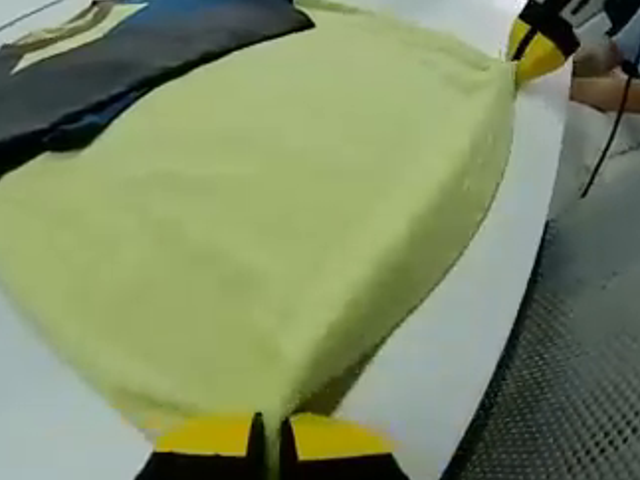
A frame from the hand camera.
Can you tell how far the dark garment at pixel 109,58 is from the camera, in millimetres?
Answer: 264 millimetres
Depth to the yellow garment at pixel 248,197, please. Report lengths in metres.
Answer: 0.184 metres
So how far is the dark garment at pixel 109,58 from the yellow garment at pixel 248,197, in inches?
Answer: 7.4 inches
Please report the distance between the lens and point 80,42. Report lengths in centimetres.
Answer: 29.3 centimetres
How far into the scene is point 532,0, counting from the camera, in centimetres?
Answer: 27.3 centimetres
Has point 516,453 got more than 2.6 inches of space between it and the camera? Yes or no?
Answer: yes
